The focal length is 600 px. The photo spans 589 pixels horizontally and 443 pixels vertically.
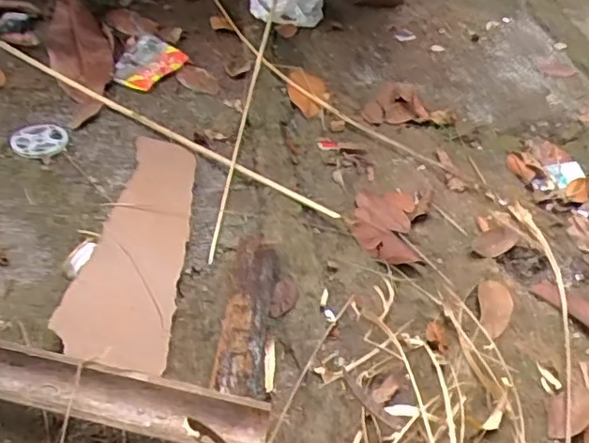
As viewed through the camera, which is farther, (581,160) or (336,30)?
(336,30)

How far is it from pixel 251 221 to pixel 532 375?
0.488 metres

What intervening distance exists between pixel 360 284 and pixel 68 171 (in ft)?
1.757

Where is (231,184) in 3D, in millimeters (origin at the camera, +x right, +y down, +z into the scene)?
(-111, -65, 1050)

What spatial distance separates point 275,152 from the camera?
1.108 m

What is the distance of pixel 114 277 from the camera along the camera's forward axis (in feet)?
2.770

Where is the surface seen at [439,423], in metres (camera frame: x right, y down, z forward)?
(0.176, 0.246, 0.726)

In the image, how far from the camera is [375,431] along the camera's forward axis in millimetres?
758

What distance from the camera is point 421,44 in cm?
148.7

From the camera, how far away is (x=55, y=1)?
1289 millimetres

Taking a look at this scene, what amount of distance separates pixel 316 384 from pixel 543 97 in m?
0.950

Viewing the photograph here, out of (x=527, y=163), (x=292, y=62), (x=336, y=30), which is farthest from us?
(x=336, y=30)

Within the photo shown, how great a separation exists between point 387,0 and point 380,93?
39.3cm

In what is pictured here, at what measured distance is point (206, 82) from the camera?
122.4 cm

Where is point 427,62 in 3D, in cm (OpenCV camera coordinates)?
(32.0, -38.3, 143.8)

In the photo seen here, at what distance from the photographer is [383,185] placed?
1.080 m

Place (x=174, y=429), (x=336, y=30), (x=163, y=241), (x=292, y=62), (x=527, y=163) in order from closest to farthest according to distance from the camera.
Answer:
(x=174, y=429)
(x=163, y=241)
(x=527, y=163)
(x=292, y=62)
(x=336, y=30)

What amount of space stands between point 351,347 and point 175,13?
88.1 cm

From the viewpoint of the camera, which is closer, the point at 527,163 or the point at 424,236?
the point at 424,236

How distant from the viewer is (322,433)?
742mm

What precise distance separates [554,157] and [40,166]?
0.960 metres

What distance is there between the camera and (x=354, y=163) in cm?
110.3

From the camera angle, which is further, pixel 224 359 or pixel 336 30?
pixel 336 30
